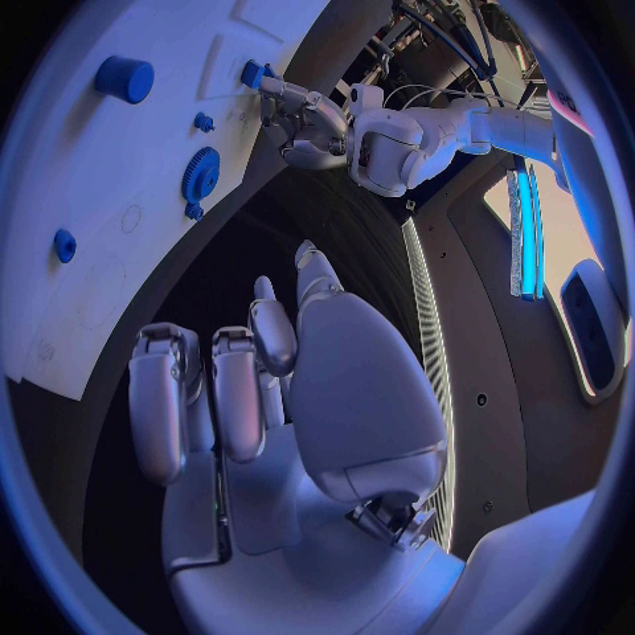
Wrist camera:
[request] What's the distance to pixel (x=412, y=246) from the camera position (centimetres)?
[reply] 229.4 cm
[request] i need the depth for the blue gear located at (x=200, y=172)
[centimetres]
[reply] 15.5 cm
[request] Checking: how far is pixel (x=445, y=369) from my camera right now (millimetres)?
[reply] 1231 mm
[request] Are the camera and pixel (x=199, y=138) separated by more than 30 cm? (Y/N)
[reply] N
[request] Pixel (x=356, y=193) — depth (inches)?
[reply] 78.0 in
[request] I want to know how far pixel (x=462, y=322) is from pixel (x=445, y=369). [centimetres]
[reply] 40.5 cm
